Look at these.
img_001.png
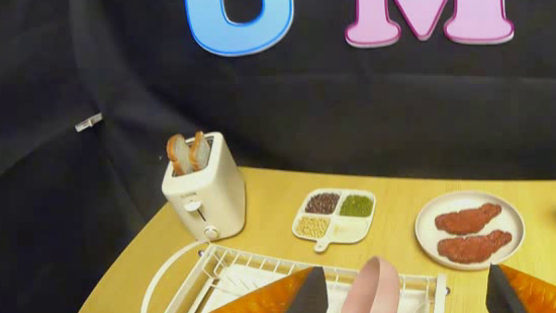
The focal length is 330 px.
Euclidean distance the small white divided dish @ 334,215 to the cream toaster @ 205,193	262 millimetres
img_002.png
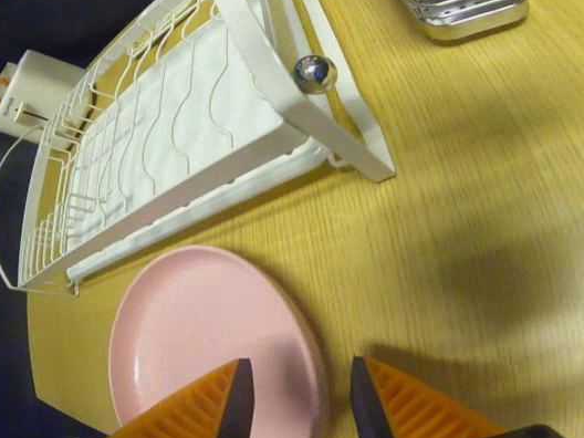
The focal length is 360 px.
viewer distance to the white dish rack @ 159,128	334 millimetres
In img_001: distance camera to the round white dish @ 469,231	513 millimetres
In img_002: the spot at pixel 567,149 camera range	126 millimetres
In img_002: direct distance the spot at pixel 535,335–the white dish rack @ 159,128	355 millimetres
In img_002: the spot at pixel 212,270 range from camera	229 millimetres
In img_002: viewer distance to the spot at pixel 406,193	174 millimetres
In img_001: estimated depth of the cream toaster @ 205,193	612 millimetres
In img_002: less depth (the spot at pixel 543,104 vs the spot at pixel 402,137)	the spot at pixel 543,104
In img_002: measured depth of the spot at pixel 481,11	146 millimetres
